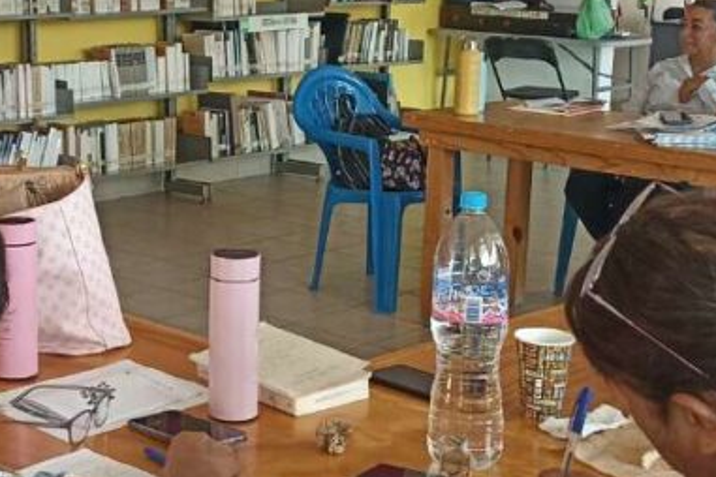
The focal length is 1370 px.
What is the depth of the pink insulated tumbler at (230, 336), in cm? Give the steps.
Edges: (235, 249), (231, 423)
True size across the line of sight ≈ 22.9 cm
Apparent size = √((235 - 231)² + (423 - 249)²) = 174 px
Depth = focal length · true size / apparent size = 1370 · 22.9 / 174 = 180.3 cm
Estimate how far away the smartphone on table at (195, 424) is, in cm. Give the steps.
Edges: (130, 428), (244, 431)
True size across the line of sight ≈ 14.8 cm
Apparent size = √((244 - 130)² + (431 - 428)²) = 114 px
Depth = focal length · true size / apparent size = 1370 · 14.8 / 114 = 177.9 cm
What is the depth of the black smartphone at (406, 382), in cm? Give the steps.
Edges: (372, 371), (431, 390)
True size across the line of sight ≈ 9.1 cm
Apparent size = √((431 - 372)² + (390 - 371)²) = 62 px
Depth = focal length · true size / apparent size = 1370 · 9.1 / 62 = 201.1 cm
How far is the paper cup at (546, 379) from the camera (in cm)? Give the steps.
Edges: (543, 326), (543, 421)
True size across the line of sight ≈ 13.0 cm
Apparent size = 421 - 326 = 95 px
Depth = focal length · true size / apparent size = 1370 · 13.0 / 95 = 187.5 cm
